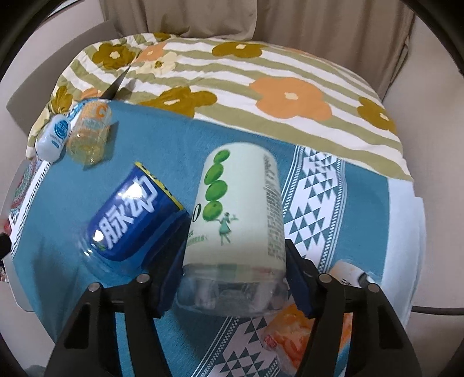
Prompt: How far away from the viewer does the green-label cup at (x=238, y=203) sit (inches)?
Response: 3.7 in.

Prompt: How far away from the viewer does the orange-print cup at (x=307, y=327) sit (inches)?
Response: 3.1 in.

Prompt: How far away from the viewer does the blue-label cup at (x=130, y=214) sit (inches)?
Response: 4.1 in.

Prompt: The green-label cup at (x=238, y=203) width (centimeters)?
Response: 5.3 cm.

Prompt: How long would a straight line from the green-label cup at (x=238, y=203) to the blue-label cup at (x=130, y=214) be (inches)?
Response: 2.8 in.

